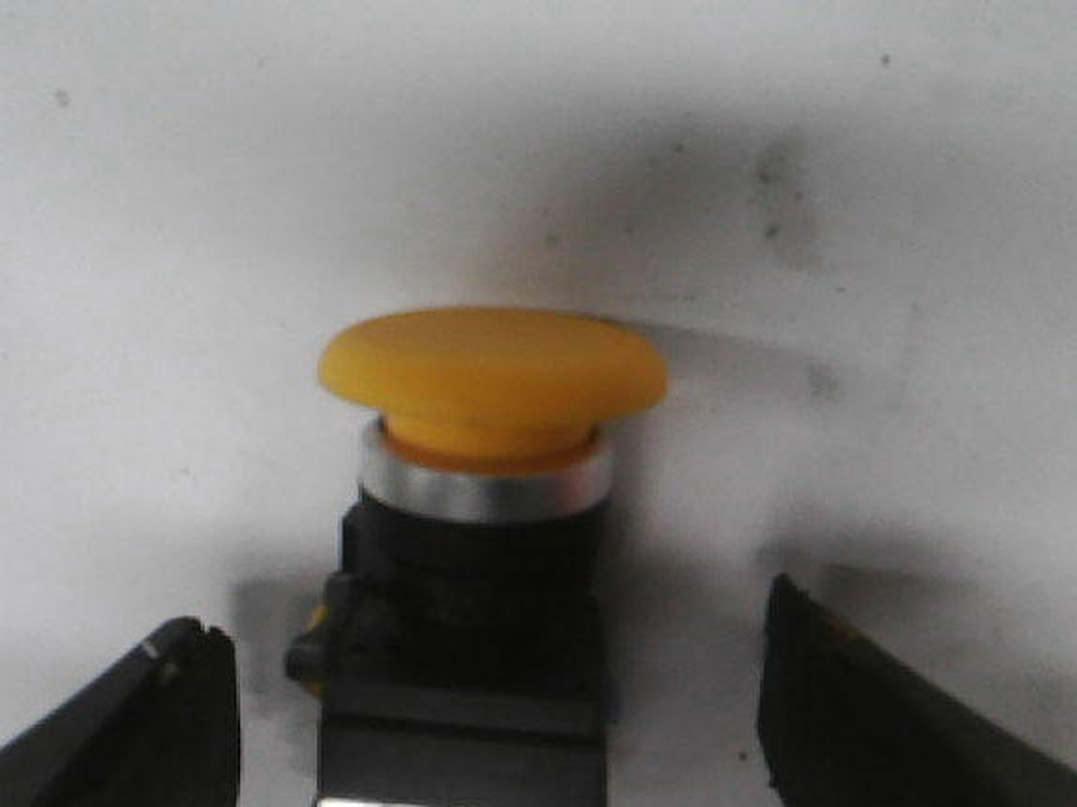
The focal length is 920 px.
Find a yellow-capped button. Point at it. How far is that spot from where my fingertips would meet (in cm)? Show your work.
Where the fingertips would meet: pixel (498, 682), depth ≈ 11.7 cm
Yellow-capped button: pixel (477, 385), depth ≈ 9.1 cm
Forward = object depth - fingertip depth = 9.1 - 11.7 = -2.6 cm
Right of the fingertips ≈ -0.3 cm
Down from the fingertips ≈ -3.6 cm
Total distance = sqrt(forward^2 + right^2 + down^2) = sqrt((-2.6)^2 + (-0.3)^2 + (-3.6)^2) = 4.5 cm
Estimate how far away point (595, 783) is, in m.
0.10
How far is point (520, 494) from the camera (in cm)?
9.5
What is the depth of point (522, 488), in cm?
9.5
